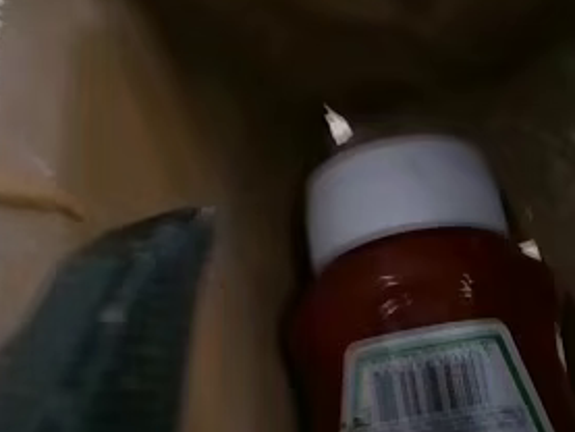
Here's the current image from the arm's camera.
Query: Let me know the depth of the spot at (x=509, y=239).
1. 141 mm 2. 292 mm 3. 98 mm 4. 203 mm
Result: 1
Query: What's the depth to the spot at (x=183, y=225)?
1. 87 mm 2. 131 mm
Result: 1
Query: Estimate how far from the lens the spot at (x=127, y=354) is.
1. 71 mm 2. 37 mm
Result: 1
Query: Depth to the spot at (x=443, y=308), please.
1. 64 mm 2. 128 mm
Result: 2
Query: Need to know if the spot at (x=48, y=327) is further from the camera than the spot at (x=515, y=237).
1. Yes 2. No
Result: 2
